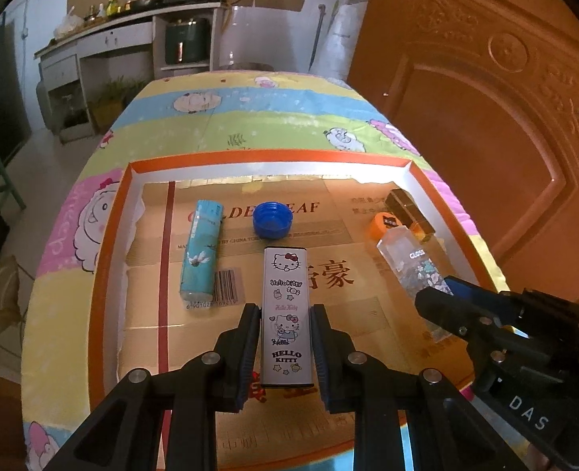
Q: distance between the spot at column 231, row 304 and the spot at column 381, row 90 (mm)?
Roughly 663 mm.
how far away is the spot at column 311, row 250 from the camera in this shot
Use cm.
Roughly 18.8 cm.
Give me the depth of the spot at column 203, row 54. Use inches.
Roughly 41.4 in.
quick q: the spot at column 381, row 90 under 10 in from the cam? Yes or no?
No.
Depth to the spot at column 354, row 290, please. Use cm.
Roughly 17.1 cm.
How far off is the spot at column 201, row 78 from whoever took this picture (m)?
Roughly 0.440 m.
